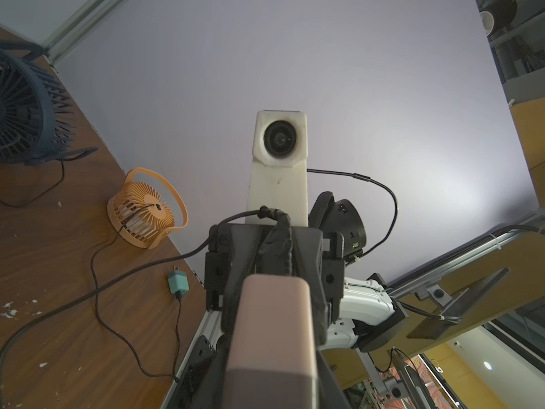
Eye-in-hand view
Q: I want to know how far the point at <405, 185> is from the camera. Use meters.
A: About 0.63m
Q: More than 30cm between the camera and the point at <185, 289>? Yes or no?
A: Yes
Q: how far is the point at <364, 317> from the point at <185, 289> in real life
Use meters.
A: About 0.38m
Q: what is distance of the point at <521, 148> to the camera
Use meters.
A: About 0.60m
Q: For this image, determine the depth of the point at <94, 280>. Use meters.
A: About 0.36m
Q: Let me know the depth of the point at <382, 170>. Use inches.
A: About 25in
